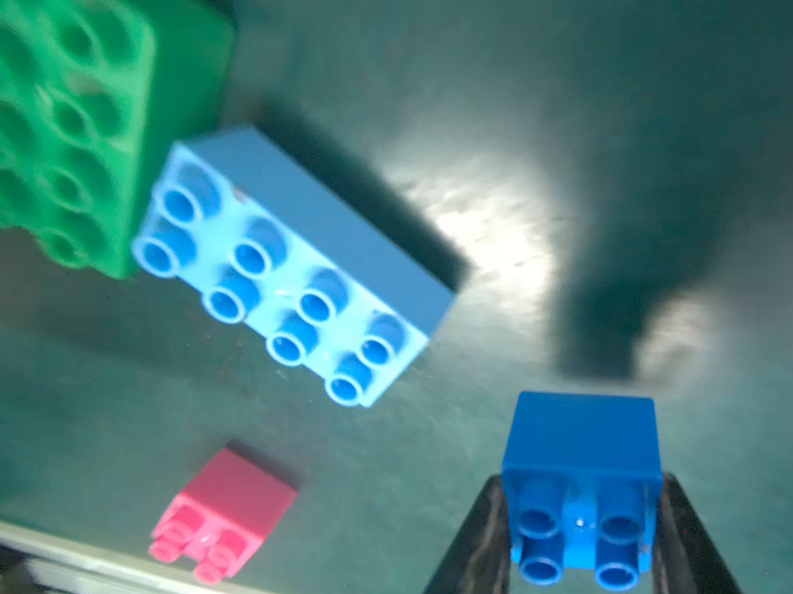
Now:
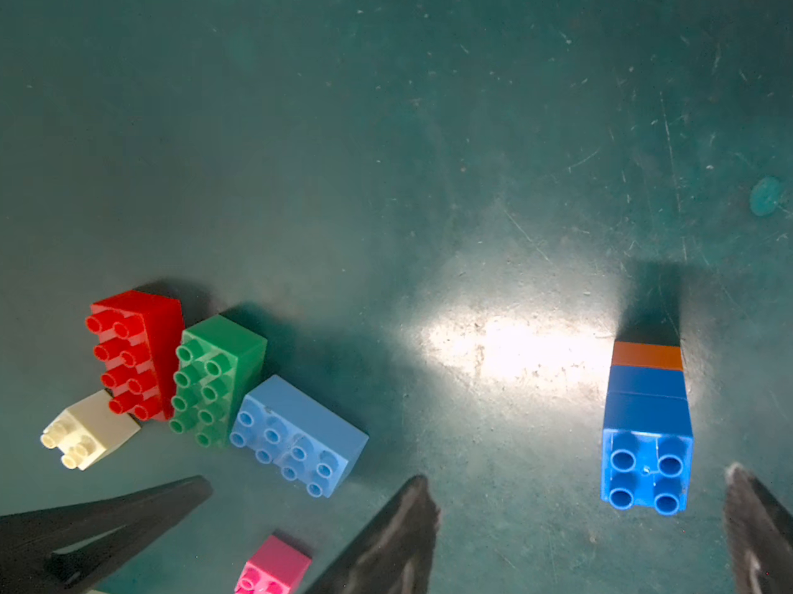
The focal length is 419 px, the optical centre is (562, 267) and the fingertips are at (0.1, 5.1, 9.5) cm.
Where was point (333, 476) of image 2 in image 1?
[391, 367]
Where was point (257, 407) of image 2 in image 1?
[213, 185]
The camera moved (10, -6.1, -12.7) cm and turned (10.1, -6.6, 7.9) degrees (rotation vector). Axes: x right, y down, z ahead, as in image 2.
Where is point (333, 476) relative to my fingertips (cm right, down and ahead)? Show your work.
Match in image 1: (391, 367)
Lens distortion: small
Corrected for the turn = (391, 367) rotated by (-10.1, 6.6, -7.9) degrees = (457, 464)
Shift in x = 457 - 333 = 124 px
Pixels from centre = 457 - 562 = -105 px
Depth = (focal length * move right - pixels from centre * move ahead) / shift = (419 * 10 - (-105) * (-12.7)) / 124 = (4190 - 1333.5) / 124 = 2856.5 / 124 = 23.0 cm
Right of the camera ~ -12.6 cm
Down from the camera ~ 10.8 cm
From the fingertips = (right, down, depth) - fingertips = (-12.6, 10.8, 23.0) - (0.1, 5.1, 9.5) = (-12.7, 5.7, 13.5) cm
Between the fingers? no
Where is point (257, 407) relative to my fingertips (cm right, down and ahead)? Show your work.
Match in image 1: (213, 185)
Lens distortion: small, but non-square pixels can throw off triangulation
Depth ~ 22.7 cm
Right of the camera ~ -16.6 cm
Down from the camera ~ 7.2 cm
From the fingertips = (right, down, depth) - fingertips = (-16.6, 7.2, 22.7) - (0.1, 5.1, 9.5) = (-16.7, 2.1, 13.2) cm
Between the fingers? no
